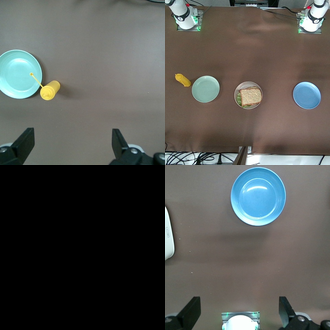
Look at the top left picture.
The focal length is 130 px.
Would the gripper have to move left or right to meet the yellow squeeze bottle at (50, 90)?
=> left
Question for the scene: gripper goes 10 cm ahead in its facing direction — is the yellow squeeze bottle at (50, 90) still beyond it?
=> Yes
